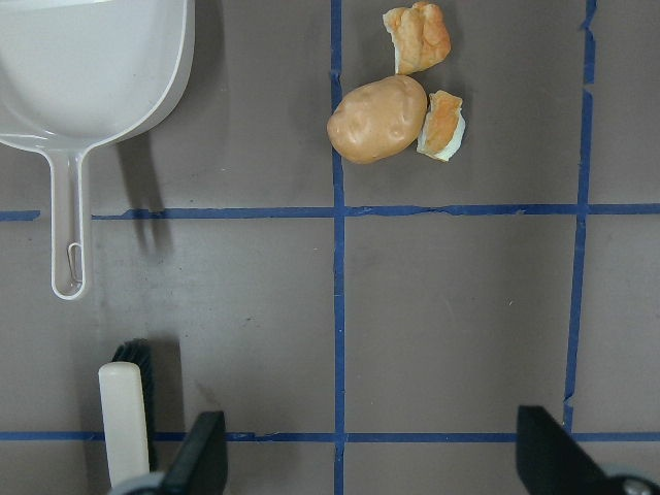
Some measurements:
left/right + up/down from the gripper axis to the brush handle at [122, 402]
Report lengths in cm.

To center the brush handle at [122, 402] on the tool axis, the gripper moves 21.0 centimeters to the left and 12.0 centimeters down.

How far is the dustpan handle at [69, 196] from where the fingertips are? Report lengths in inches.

Estimated at 13.9 inches.

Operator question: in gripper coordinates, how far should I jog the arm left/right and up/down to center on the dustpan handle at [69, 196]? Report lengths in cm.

It's 23.5 centimeters to the left and 7.3 centimeters up.

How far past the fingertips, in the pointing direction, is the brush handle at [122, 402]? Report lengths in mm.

278 millimeters.

